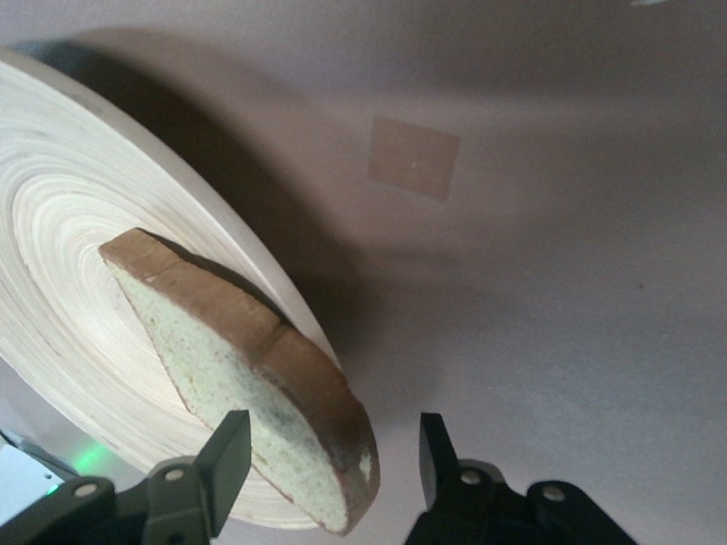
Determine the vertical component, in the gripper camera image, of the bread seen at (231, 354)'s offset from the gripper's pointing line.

You need 3.2 centimeters up.

